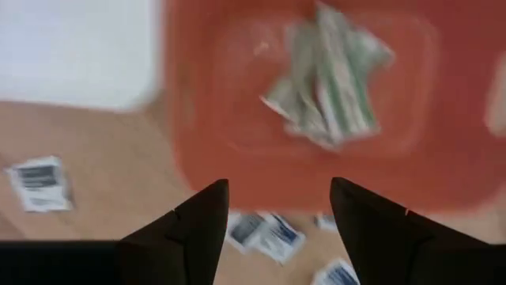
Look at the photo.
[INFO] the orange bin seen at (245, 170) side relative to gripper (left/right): Left.
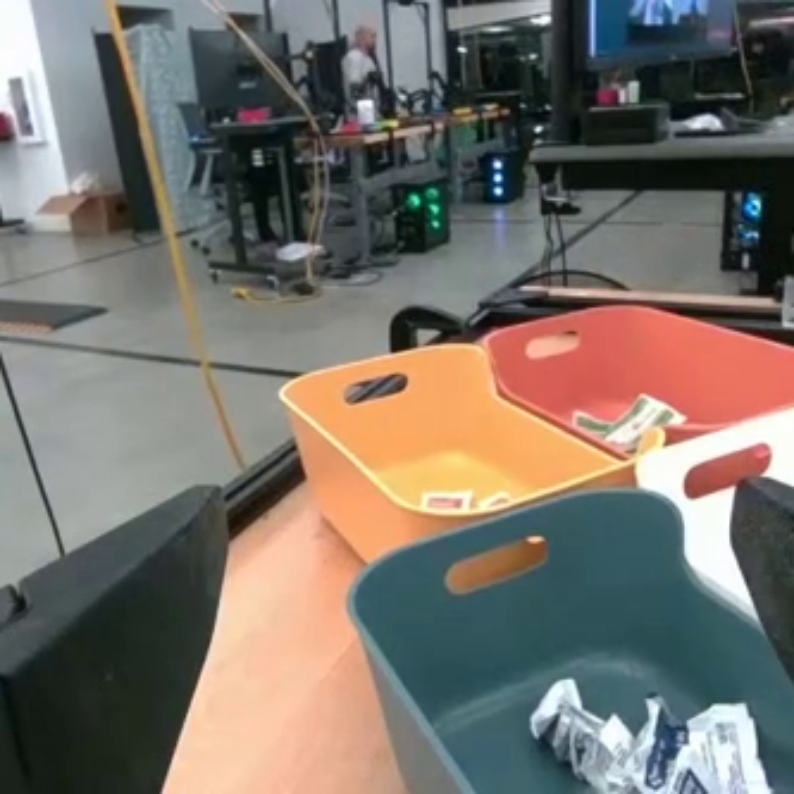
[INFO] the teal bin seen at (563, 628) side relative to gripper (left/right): Right.
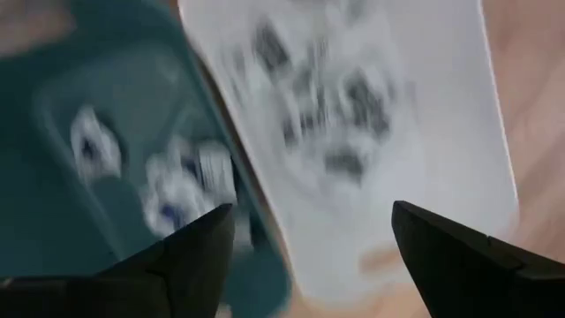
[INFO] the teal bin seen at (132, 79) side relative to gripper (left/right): Left.
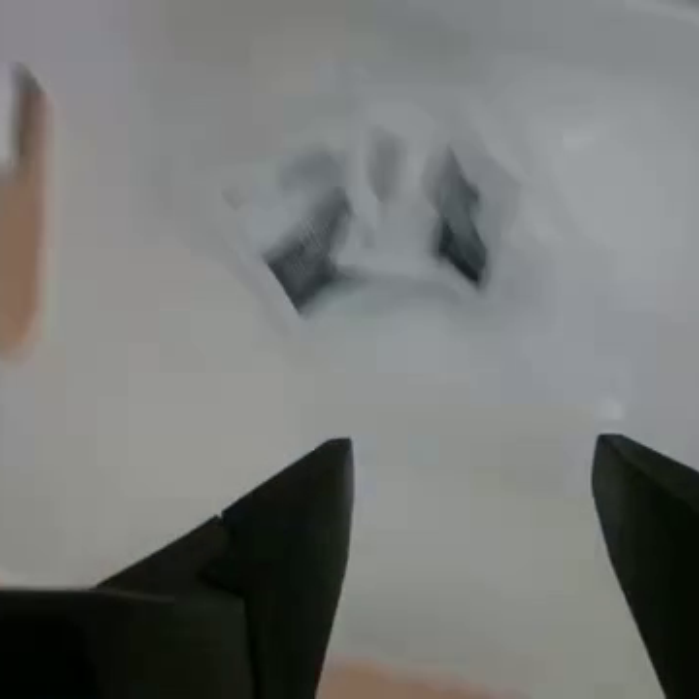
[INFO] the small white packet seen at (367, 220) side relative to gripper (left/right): Left.
